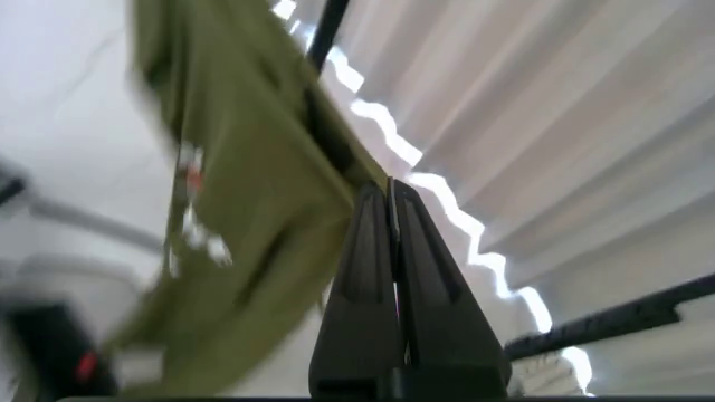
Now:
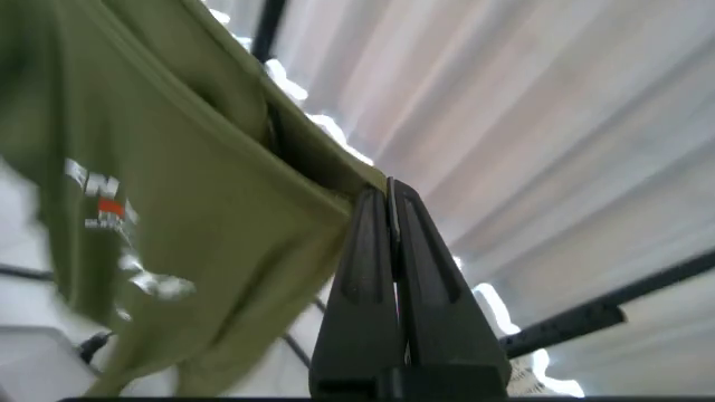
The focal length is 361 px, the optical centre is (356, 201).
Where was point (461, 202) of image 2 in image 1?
[509, 203]
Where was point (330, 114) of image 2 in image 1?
[385, 103]
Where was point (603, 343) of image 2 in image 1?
[652, 366]
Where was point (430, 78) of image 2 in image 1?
[488, 74]
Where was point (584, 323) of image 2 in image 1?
[633, 320]
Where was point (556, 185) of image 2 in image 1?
[614, 192]
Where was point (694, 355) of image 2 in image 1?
out of view
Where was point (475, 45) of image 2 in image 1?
[539, 41]
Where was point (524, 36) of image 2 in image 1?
[593, 33]
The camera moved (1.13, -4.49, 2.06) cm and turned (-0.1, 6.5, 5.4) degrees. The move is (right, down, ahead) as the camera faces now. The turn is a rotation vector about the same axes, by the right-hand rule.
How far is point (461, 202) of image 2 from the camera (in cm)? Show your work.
Same point in image 1: (509, 203)
Lens distortion: small
With the camera's turn undone = (509, 203) rotated by (0.1, -6.5, -5.4) degrees = (462, 190)
Disparity in y = 190 − 202 = -12 px
Pixels from centre = 190 − 201 = -11 px
Depth = (focal length × move down − pixels from centre × move ahead) ÷ disparity = (361 × (-4.49) − (-11) × 2.06) ÷ (-12) = (-1620.89 − (-22.66)) ÷ (-12) = -1598.23 ÷ (-12) = 133.2 cm
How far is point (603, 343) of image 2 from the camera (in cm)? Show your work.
Same point in image 1: (652, 366)
Lens distortion: small
With the camera's turn undone = (652, 366) rotated by (0.1, -6.5, -5.4) degrees = (601, 327)
Disparity in y = 327 − 343 = -16 px
Pixels from centre = 327 − 201 = 126 px
Depth = (focal length × move down − pixels from centre × move ahead) ÷ disparity = (361 × (-4.49) − 126 × 2.06) ÷ (-16) = (-1620.89 − 259.56) ÷ (-16) = -1880.45 ÷ (-16) = 117.5 cm
